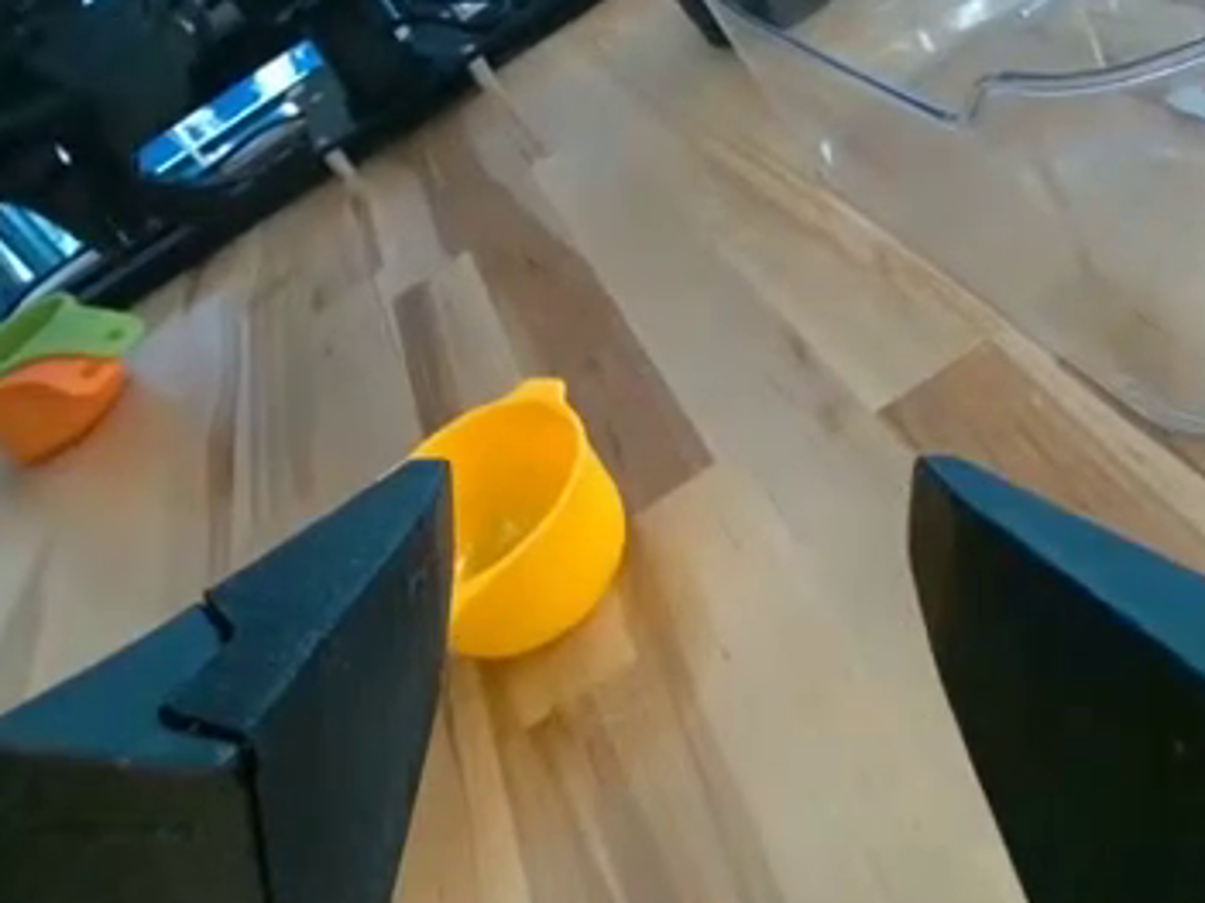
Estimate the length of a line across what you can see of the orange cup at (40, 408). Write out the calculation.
Actual size ≈ 4.8 cm
Endpoints: (20, 366), (59, 446)
Apparent size = √((59 - 20)² + (446 - 366)²) = 89 px
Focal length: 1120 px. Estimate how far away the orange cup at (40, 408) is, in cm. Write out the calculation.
Depth = focal length · actual size / apparent size = 1120 · 4.8 / 89 = 60.4 cm
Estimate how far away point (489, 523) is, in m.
0.342
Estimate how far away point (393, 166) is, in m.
0.682
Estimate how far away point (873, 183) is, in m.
0.399
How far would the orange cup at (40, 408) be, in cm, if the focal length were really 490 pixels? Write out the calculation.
Depth = focal length · actual size / apparent size = 490 · 4.8 / 89 = 26.4 cm
